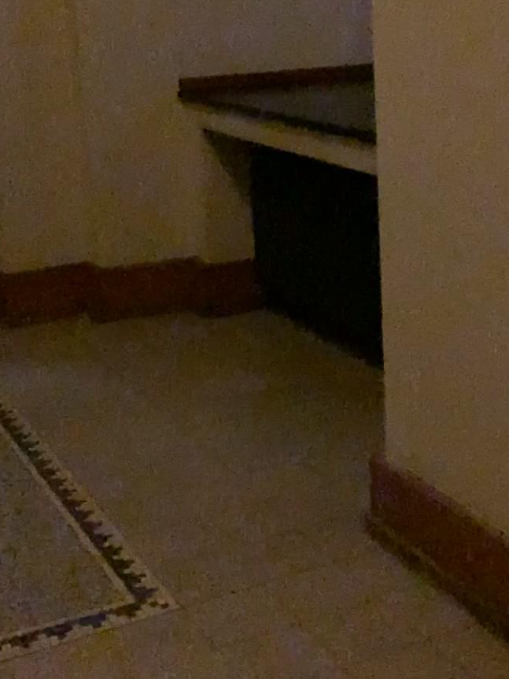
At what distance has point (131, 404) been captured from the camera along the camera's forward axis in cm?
416

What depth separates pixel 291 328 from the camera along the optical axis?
4.77m

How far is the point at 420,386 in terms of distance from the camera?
2.90 metres

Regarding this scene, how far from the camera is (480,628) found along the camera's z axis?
2708 mm

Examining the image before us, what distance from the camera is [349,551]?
311cm

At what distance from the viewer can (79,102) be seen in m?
4.96

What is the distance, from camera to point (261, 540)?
319 cm

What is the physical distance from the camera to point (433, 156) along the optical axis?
267cm

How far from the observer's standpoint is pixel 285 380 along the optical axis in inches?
169
